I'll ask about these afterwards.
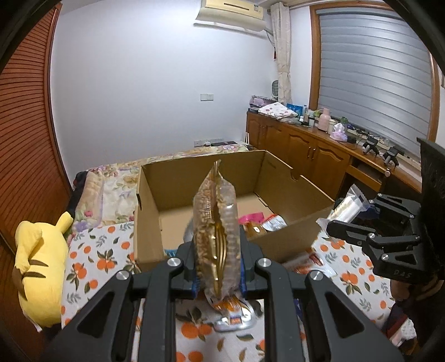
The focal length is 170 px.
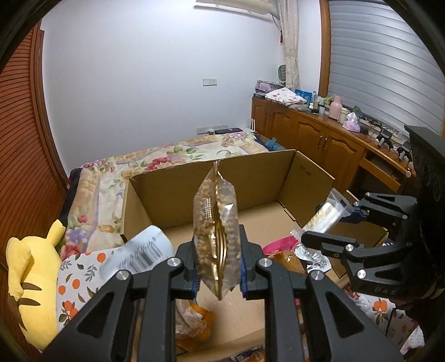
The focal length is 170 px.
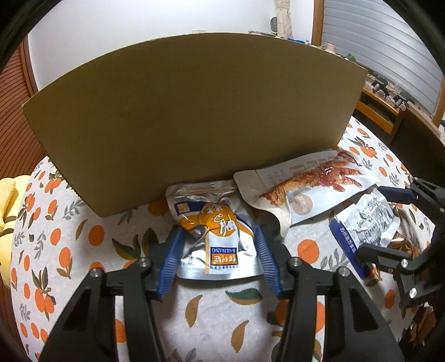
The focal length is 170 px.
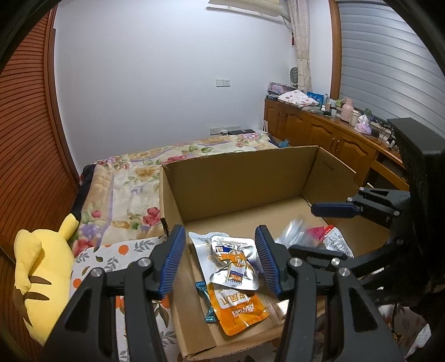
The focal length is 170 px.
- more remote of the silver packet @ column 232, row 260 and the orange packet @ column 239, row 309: the silver packet
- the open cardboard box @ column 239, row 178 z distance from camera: 0.29m
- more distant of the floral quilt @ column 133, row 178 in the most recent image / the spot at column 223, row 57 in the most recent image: the spot at column 223, row 57 in the most recent image
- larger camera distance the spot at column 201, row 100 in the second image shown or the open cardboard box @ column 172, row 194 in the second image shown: the spot at column 201, row 100 in the second image shown
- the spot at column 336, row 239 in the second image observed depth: 0.11m
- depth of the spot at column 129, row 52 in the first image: 1.23m
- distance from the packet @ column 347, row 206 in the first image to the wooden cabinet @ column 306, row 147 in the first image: 1.51m
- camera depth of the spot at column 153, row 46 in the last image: 1.21m
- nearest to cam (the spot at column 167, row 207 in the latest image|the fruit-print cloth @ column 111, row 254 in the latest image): the spot at column 167, row 207 in the latest image
